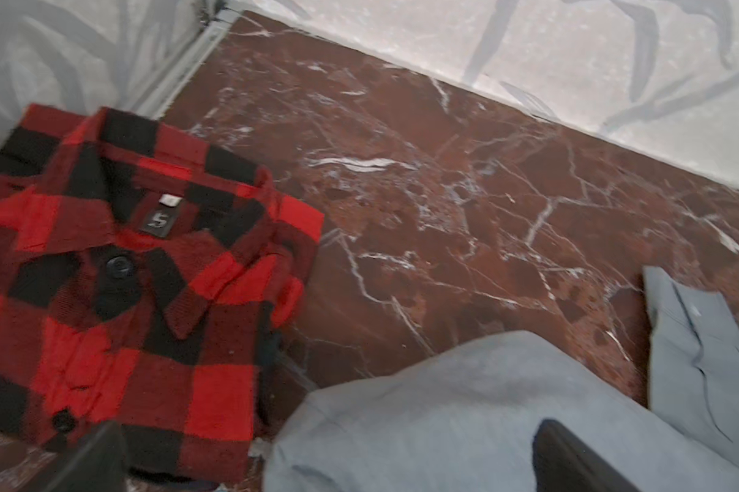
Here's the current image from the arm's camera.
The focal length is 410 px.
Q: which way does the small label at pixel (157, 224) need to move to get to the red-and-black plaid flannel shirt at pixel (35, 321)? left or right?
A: Left.
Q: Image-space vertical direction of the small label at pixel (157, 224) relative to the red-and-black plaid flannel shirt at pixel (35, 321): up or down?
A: Up.
